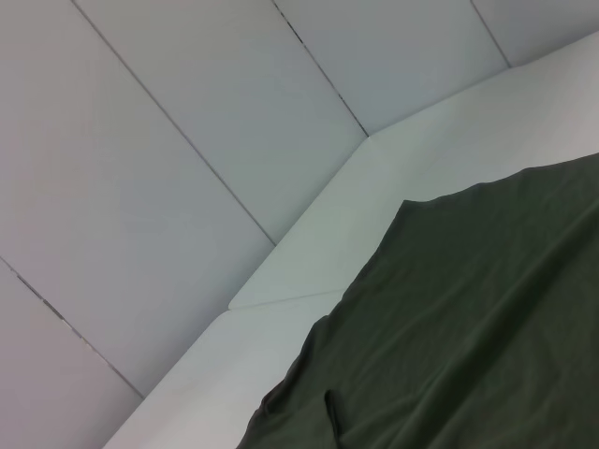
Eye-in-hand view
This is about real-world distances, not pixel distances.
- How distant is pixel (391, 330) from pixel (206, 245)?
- 648 mm
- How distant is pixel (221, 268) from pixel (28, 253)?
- 366 mm
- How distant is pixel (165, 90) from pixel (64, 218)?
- 329 mm
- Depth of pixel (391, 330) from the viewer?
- 607 mm
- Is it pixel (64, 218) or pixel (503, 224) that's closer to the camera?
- Pixel (503, 224)
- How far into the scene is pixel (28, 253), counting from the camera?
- 990 mm
